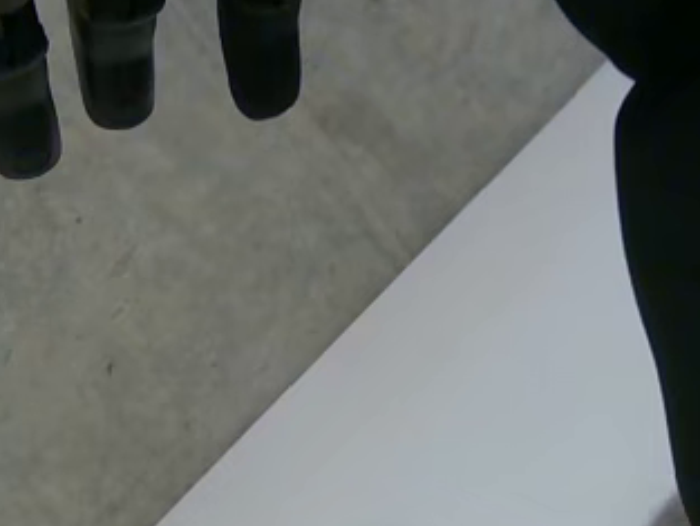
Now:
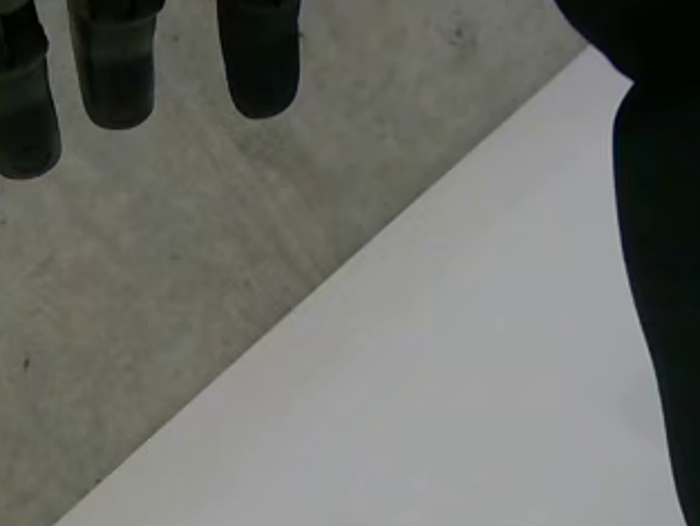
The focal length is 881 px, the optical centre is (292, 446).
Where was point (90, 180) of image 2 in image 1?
[165, 169]
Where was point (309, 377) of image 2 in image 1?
[421, 366]
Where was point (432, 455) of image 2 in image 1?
[602, 451]
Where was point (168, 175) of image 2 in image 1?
[246, 158]
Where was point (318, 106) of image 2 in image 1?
[398, 72]
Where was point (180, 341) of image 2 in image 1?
[266, 334]
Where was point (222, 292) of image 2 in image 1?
[307, 279]
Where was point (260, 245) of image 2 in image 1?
[344, 226]
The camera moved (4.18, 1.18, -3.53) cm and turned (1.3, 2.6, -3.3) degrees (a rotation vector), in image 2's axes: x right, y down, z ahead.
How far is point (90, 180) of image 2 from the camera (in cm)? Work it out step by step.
Match in image 1: (165, 169)
Lens distortion: small
Corrected for the turn = (165, 169) rotated by (-1.3, -2.6, 3.3) degrees = (141, 181)
Disparity in x = 141 − 90 = 51 px
Pixels from centre = 141 − 292 = -151 px
Depth = (focal length × move right − pixels from centre × move ahead) / disparity = (881 × 4.18 − (-151) × (-3.53)) / 51 = (3682.58 − 533.03) / 51 = 3149.55 / 51 = 61.8 cm
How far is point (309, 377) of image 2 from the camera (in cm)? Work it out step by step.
Match in image 1: (421, 366)
Lens distortion: small
Corrected for the turn = (421, 366) rotated by (-1.3, -2.6, 3.3) degrees = (384, 393)
Disparity in x = 384 − 309 = 75 px
Pixels from centre = 384 − 292 = 92 px
Depth = (focal length × move right − pixels from centre × move ahead) / disparity = (881 × 4.18 − 92 × (-3.53)) / 75 = (3682.58 − (-324.76)) / 75 = 4007.34 / 75 = 53.4 cm
